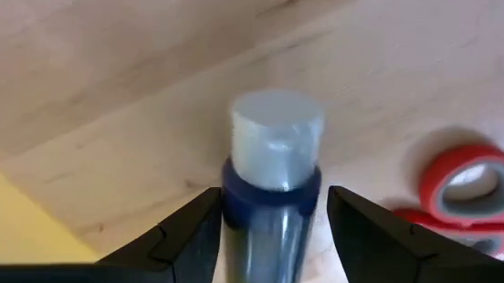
<question>compared to the small paint bottle at (268, 195), is the red scissors at (474, 191) closer to or farther from the camera?</question>
<answer>Farther</answer>
<question>Can you say whether the gripper must move left to come in line with the red scissors at (474, 191), which is not moving?</question>
<answer>No</answer>
<question>From the camera's view, does the small paint bottle at (268, 195) sit to the right or to the left of the red scissors at (474, 191)?</question>
<answer>Left</answer>
